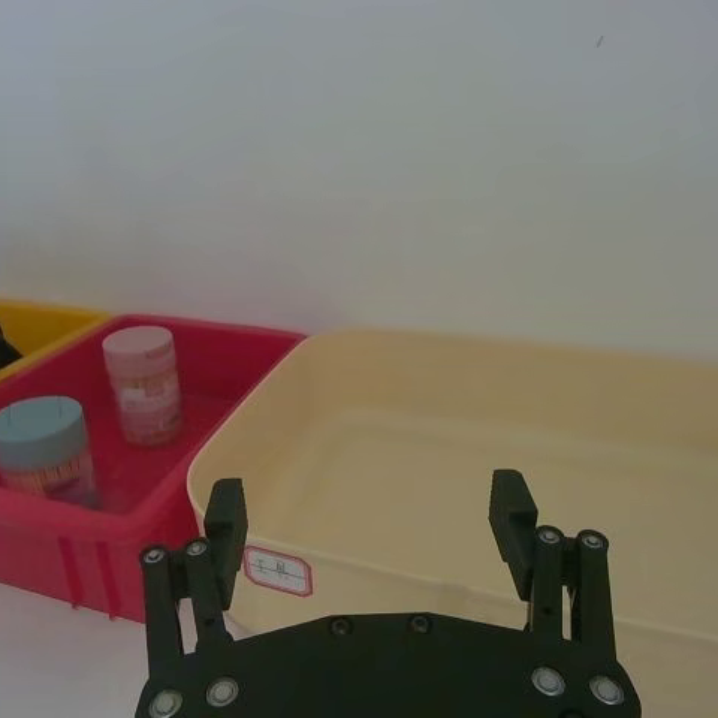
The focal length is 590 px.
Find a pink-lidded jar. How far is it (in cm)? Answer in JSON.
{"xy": [138, 352], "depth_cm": 41.2}
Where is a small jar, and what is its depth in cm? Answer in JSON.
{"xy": [38, 440], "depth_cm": 30.8}
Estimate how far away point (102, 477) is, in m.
0.41
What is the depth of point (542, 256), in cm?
41.3
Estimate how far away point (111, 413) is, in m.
0.48
